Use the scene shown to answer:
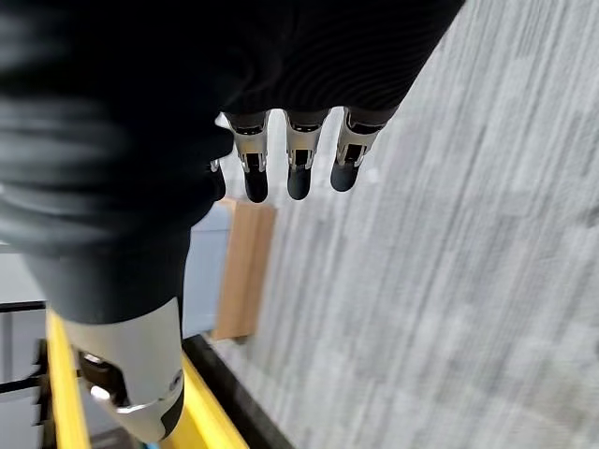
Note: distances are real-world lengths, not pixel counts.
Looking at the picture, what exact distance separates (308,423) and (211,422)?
24.2 centimetres

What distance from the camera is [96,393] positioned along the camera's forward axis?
7.7cm

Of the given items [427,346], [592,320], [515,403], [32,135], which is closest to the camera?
[32,135]

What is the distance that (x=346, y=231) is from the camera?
65.5 centimetres

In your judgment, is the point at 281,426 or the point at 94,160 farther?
the point at 281,426

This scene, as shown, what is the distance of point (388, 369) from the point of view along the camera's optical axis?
596 millimetres

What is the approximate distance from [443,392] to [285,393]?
0.43m

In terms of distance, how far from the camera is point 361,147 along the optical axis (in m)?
0.14

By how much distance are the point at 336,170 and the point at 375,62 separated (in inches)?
3.44

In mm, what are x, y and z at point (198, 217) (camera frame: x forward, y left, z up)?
(66, 19, 5)

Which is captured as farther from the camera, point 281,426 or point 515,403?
point 281,426

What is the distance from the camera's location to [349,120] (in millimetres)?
118

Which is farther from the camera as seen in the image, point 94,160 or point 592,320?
point 592,320

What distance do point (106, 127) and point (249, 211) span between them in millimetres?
716

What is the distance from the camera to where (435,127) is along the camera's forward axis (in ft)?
1.70

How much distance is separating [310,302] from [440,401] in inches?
13.02

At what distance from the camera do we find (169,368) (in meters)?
0.08

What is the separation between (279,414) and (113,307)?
90.7cm

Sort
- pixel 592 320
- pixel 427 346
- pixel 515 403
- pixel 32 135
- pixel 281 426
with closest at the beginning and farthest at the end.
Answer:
pixel 32 135 < pixel 592 320 < pixel 515 403 < pixel 427 346 < pixel 281 426

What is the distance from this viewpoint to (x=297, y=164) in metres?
0.16

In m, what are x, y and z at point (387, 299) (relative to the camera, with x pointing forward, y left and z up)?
(0.590, -0.205, -0.122)

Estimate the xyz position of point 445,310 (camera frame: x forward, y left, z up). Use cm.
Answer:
(51.4, -27.8, -12.4)

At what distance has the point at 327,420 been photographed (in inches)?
28.21
